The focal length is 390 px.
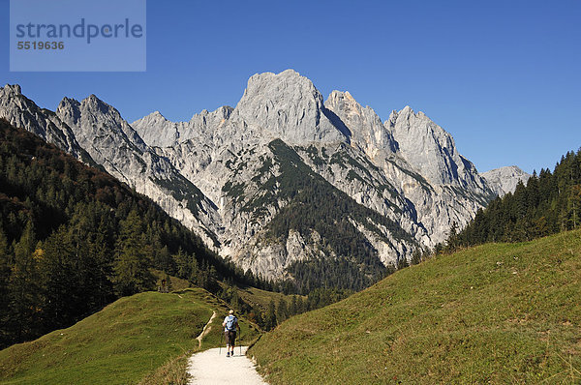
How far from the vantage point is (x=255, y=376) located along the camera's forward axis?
25.7 m

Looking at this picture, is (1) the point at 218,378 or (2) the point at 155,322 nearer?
(1) the point at 218,378

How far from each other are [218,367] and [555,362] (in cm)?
2185

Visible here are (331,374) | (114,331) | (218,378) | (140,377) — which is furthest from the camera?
(114,331)

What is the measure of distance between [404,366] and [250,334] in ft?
130

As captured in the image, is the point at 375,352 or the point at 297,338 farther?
the point at 297,338

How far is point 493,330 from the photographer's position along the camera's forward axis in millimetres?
19703

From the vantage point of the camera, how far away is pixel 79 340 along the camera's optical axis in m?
55.0

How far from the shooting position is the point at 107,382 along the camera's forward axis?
33594mm

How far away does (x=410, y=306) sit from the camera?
31.4 meters

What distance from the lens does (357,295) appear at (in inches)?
1650

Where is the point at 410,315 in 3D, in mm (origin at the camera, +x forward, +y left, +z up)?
(29531, -9080, -9374)

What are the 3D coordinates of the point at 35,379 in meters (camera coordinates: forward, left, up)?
(39.72, 26.06, -19.13)

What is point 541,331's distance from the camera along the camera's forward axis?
1828 cm

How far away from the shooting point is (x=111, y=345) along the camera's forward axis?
49.3m

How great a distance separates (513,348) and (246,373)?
56.1 feet

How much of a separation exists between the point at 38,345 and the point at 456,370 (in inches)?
2264

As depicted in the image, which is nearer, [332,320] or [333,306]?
[332,320]

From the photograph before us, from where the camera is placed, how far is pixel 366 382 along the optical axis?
725 inches

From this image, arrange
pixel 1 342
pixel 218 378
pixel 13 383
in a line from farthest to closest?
1. pixel 1 342
2. pixel 13 383
3. pixel 218 378

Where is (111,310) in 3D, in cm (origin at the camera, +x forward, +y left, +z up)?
(6988, 3210, -2114)

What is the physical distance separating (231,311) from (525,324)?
2193 centimetres

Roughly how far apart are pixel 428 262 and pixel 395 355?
27974 millimetres
